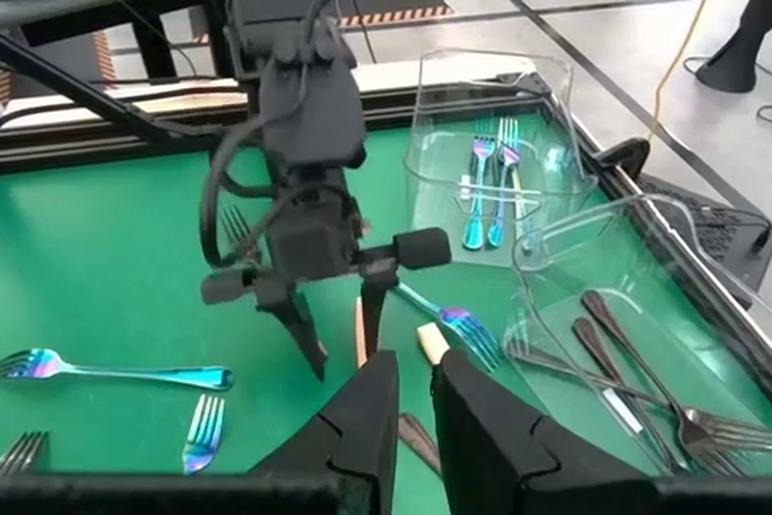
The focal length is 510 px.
Are the gripper fingertips closer than 20 cm to the dark fork seen at [19, 457]? Return a boolean.
Answer: False
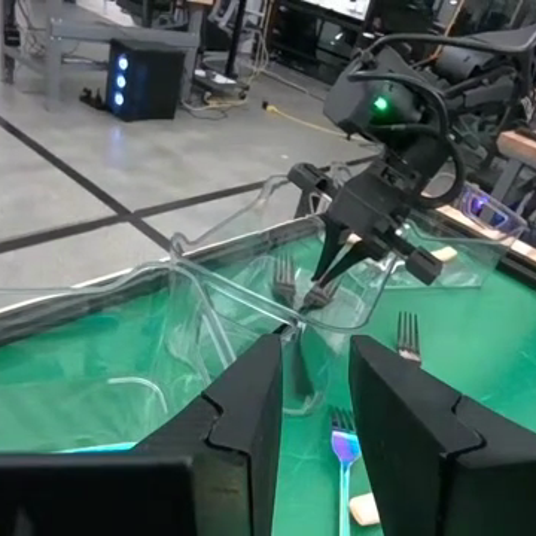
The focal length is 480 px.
Are the gripper fingertips closer than 20 cm to the shiny fork handle? Return a boolean.
Answer: False
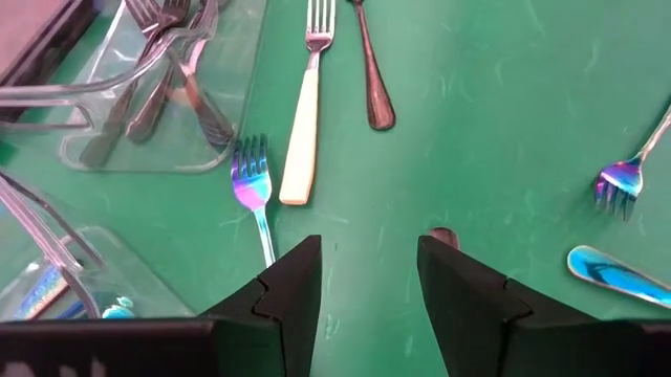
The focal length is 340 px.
Are the gripper fingertips closer than 30 cm to the blue-teal fork seen at [619, 189]? Return a boolean.
Answer: True
